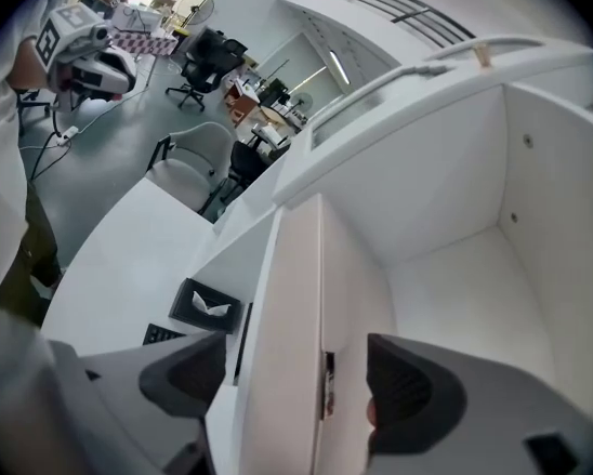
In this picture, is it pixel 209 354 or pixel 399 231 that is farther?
pixel 399 231

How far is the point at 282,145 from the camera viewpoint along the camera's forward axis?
229.5 cm

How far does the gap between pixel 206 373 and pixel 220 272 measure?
1.205 ft

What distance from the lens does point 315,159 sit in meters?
0.18

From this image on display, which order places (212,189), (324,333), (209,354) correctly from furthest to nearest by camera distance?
(212,189), (324,333), (209,354)

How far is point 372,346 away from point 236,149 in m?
1.87

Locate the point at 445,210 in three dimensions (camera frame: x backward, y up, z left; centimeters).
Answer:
(-18.7, 4.3, -21.3)

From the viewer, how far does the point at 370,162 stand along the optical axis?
0.16 m

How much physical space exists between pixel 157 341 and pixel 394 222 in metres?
0.64

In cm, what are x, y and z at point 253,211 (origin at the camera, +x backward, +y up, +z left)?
(-54.8, 9.0, 14.6)

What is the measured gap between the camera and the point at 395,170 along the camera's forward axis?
164 mm

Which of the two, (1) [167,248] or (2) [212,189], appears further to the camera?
(2) [212,189]

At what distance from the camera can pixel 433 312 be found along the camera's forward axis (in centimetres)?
20.3

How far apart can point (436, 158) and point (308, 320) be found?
0.693ft

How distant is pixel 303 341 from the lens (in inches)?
3.23

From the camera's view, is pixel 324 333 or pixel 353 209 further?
pixel 353 209

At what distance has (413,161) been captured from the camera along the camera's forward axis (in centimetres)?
15.2

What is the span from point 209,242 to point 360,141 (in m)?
0.64

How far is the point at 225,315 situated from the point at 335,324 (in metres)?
0.50

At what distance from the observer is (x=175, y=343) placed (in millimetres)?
49

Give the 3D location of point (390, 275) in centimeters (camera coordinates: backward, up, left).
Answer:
(-29.5, -7.3, -18.8)

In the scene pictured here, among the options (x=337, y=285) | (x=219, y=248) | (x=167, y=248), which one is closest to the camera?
(x=337, y=285)

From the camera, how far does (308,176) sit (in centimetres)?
18.7
